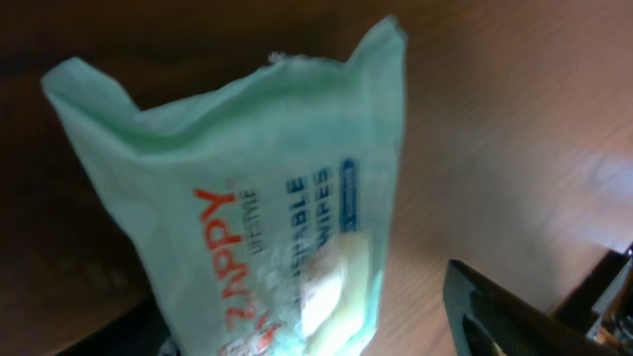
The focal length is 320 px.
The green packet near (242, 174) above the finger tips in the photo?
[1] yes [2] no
[1]
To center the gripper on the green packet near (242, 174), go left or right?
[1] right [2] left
[2]
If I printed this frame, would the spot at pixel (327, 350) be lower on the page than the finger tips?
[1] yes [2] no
[1]
